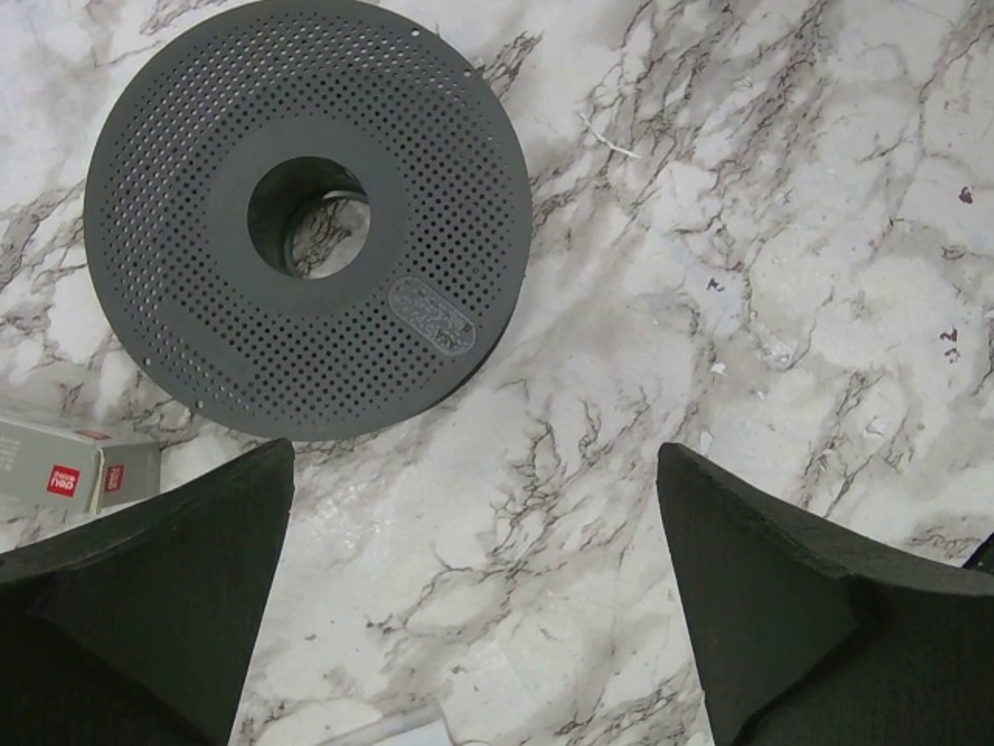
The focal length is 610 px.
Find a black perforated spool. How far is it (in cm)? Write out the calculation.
Pixel: (281, 104)
Edges: (86, 219), (530, 219)
Span in pixels = 530 − 86 = 444 px
True span ≈ 19.8 cm
Depth = focal length × true span / span in pixels = 610 × 19.8 / 444 = 27.2 cm
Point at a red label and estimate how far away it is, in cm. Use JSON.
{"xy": [64, 481], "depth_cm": 27.9}
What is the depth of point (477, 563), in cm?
33.5
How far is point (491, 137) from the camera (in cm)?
27.2
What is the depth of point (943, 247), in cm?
34.0
